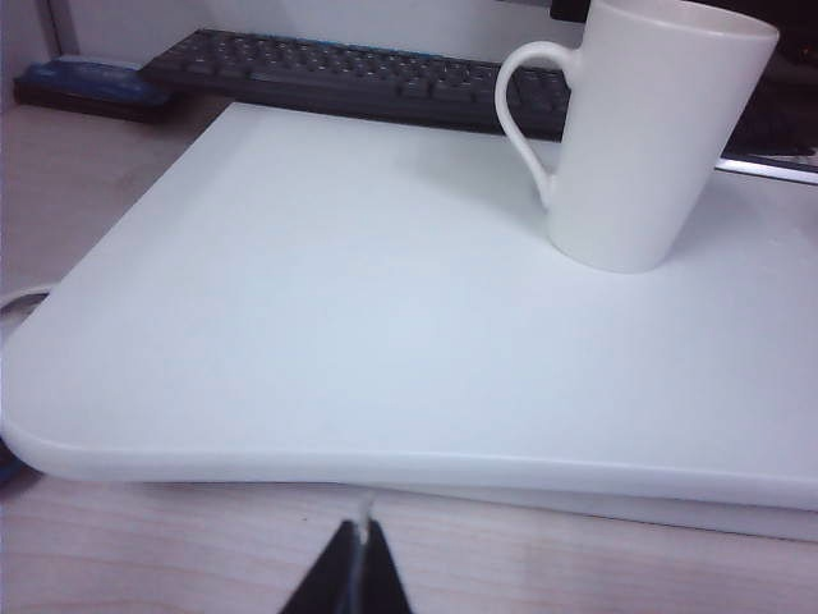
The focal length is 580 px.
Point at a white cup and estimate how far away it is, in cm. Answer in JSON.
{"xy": [652, 134], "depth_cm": 26.8}
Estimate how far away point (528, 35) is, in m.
0.540
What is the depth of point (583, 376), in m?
0.247
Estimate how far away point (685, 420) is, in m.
0.233
